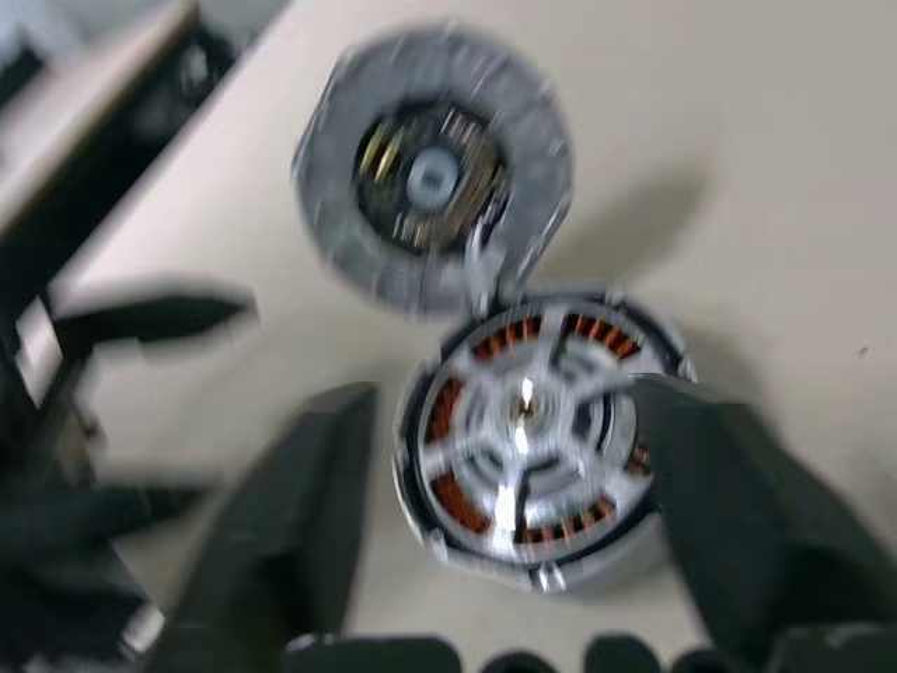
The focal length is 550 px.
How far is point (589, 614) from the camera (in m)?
0.148
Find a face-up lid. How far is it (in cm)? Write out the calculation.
Position in the image: (435, 164)
Opposite edges: (374, 293), (498, 44)
Span in pixels = √((498 - 374)² + (293 - 44)²) = 278 px
Actual span ≈ 8.7 cm
Distance = focal length × actual span / span in pixels = 550 × 8.7 / 278 = 17.2 cm
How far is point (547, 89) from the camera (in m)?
0.168
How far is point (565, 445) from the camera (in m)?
0.144
